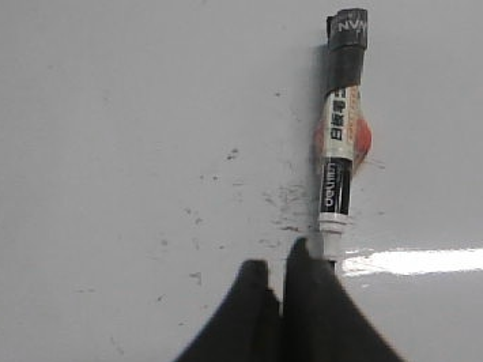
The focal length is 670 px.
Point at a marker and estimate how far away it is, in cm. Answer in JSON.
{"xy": [343, 134], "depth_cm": 33.3}
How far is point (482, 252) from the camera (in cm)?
34.4
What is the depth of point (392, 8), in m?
0.375
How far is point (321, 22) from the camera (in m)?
0.374
